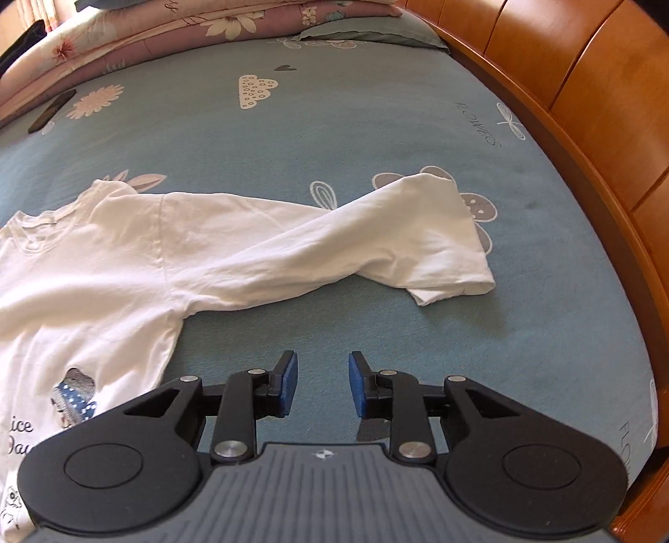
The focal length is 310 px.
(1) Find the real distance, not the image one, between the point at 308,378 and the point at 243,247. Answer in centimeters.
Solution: Close to 14.2 cm.
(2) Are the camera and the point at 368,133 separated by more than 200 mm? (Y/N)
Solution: Y
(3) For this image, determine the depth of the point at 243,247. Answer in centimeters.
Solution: About 30.2 cm from the camera.
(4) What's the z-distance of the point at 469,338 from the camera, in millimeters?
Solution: Roughly 283 mm from the viewpoint.
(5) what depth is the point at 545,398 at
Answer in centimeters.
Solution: Approximately 25.3 cm.
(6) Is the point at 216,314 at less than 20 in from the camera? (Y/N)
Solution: Y
